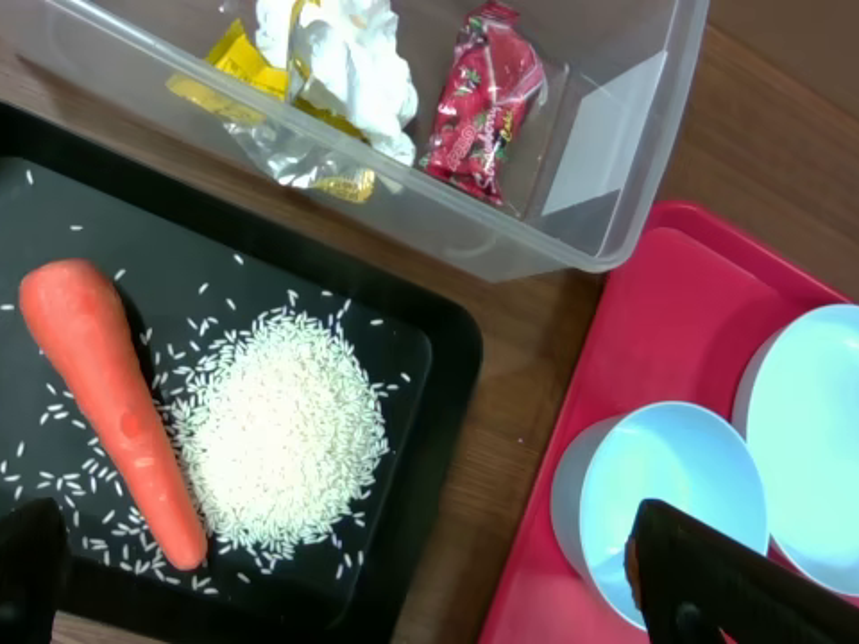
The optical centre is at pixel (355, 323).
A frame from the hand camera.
The carrot's position minus the fingertip position, in camera axes x right, y down, z forward, units of inches: what is it?
=> (-4.7, -1.8, 5.9)
Using a camera-centered coordinate system with x right, y down, z forward, where is the white tissue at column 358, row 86, in inches?
=> (0.1, -4.6, 11.3)
What is the vector from the point where the gripper's fingertips close together to the red wrapper? Camera axes: x right, y down, z forward. Unit: inches.
=> (3.1, -6.6, 8.8)
